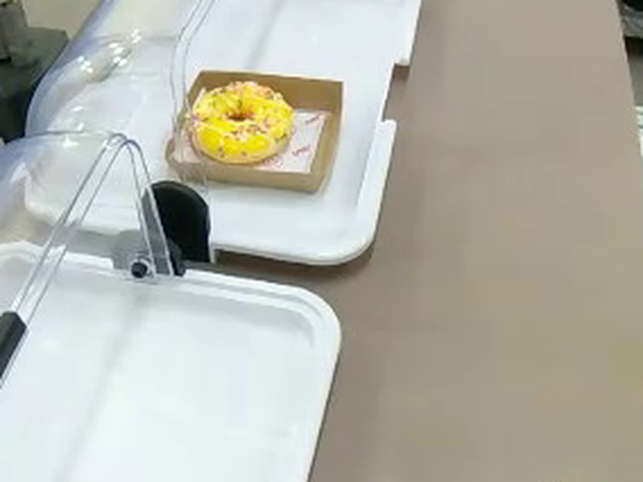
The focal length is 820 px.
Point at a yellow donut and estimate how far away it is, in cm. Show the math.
Position in the image: (238, 121)
Endpoints: (191, 123), (290, 123)
Size in pixels = 290 − 191 = 99 px
Actual size ≈ 9.0 cm
Distance from the camera = focal length × actual size / size in pixels = 820 × 9.0 / 99 = 74.5 cm
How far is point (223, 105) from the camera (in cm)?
73.9
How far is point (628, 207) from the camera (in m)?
0.69
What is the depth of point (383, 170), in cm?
68.7
